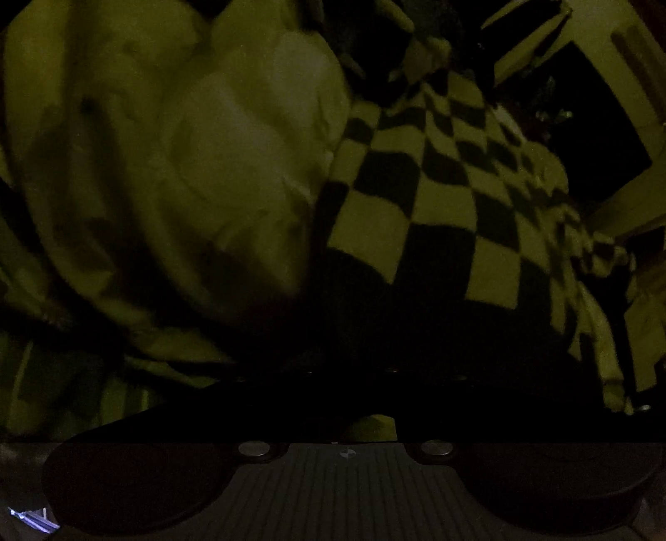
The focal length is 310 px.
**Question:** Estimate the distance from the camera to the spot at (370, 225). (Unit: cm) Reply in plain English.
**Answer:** Maybe 20.2 cm.

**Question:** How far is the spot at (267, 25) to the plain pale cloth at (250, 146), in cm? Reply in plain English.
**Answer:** Approximately 10.2 cm.

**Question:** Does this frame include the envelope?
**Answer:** No.

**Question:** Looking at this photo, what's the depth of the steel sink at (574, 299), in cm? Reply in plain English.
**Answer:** I'd need a view that shows the steel sink, and this one doesn't.

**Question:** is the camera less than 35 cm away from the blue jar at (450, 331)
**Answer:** I don't see a blue jar.

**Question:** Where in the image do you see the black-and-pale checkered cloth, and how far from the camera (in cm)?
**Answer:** (437, 200), 23.0 cm

